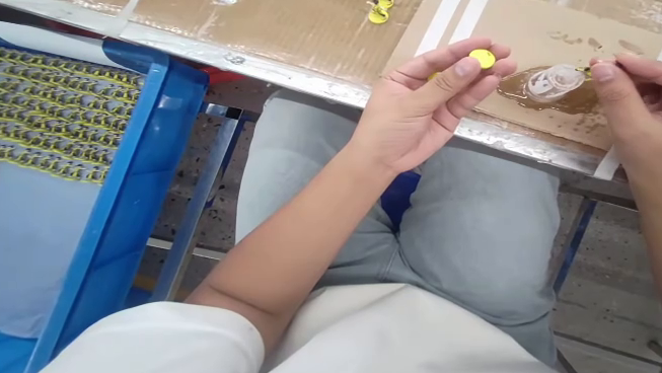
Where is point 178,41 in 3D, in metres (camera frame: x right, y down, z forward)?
(-0.140, -0.175, 0.290)

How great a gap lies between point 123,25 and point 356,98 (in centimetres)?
23.6

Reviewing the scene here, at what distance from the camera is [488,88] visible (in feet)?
0.58

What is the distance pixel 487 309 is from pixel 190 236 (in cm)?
46.3

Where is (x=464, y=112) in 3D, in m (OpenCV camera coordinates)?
(0.096, -0.069, 0.209)

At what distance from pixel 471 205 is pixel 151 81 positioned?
17.10 inches

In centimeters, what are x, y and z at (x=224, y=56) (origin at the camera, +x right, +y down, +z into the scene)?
(-9.8, -15.6, 28.6)

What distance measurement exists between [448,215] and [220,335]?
0.762ft

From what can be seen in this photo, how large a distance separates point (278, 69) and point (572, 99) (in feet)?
0.87

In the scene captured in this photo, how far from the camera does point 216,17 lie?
0.907 feet

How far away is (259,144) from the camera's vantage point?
1.299ft

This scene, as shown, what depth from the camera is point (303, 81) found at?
276mm

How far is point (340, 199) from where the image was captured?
26.4 cm

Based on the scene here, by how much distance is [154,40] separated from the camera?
0.29 meters

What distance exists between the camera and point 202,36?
284mm

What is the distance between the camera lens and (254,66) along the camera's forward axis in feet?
0.93

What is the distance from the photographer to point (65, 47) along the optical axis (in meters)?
0.55

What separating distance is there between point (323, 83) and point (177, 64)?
11.34 inches
